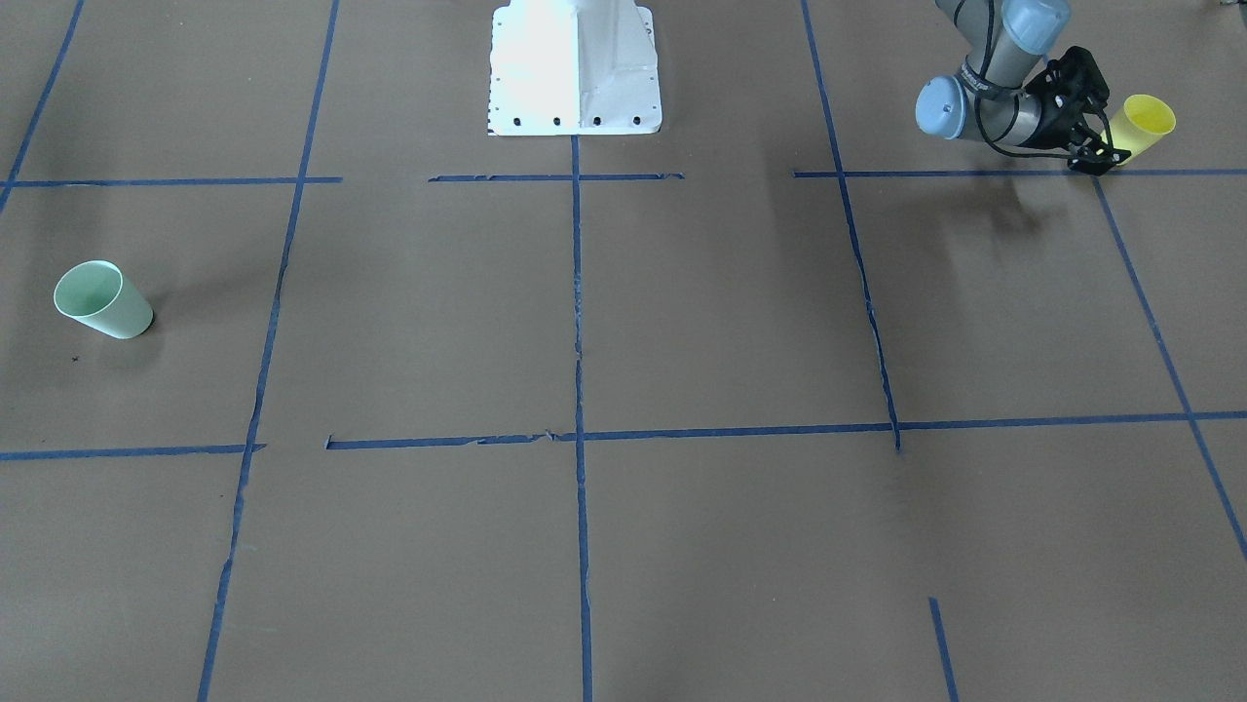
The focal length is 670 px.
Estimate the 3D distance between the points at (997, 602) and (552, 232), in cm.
72.7
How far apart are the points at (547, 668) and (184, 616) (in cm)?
39.7
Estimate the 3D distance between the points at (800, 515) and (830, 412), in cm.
13.9
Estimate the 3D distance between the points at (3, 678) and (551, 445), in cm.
61.6
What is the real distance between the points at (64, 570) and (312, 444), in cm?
28.6
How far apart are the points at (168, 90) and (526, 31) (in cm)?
55.7
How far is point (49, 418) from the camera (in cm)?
81.4
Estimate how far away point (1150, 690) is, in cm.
75.0
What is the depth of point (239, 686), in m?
0.707
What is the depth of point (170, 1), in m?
1.111
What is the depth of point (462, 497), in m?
0.800
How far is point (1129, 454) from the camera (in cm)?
85.5
